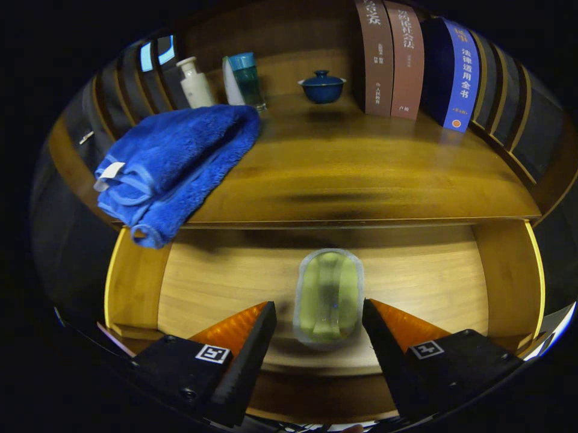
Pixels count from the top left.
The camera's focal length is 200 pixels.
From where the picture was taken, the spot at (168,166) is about 13 centimeters away.
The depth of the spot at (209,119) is 15 centimeters.
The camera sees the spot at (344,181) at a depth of 15 centimeters.
